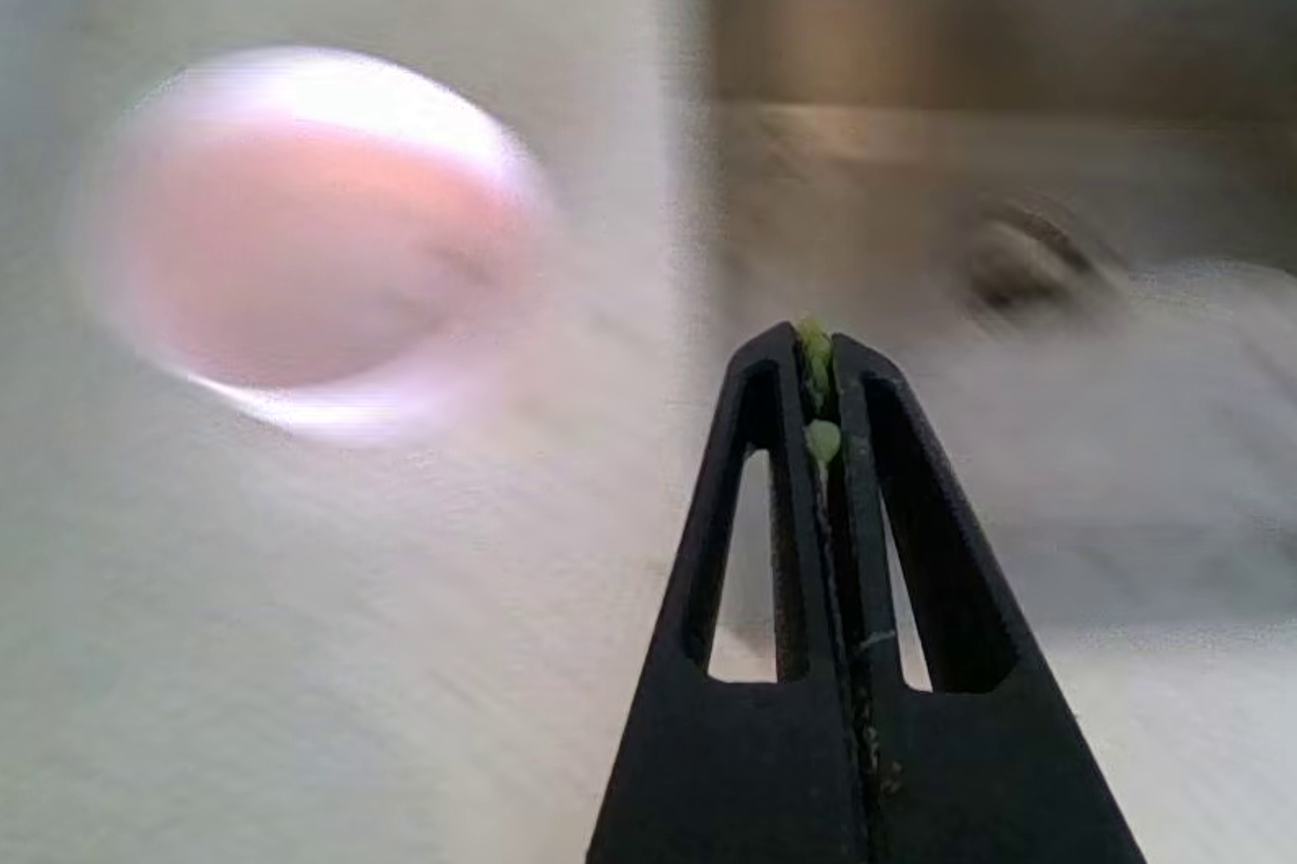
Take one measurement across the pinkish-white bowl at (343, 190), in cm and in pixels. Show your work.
Actual size ≈ 12.7 cm
Endpoints: (230, 400), (409, 70)
Apparent size = √((409 − 230)² + (400 − 70)²) = 375 px
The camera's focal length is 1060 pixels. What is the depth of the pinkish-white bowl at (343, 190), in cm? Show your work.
Depth = focal length × actual size / apparent size = 1060 × 12.7 / 375 = 35.9 cm
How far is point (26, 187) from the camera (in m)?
0.359
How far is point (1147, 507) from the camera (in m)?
0.611
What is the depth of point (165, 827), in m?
0.276
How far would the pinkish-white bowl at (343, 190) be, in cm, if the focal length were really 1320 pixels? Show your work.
Depth = focal length × actual size / apparent size = 1320 × 12.7 / 375 = 44.7 cm
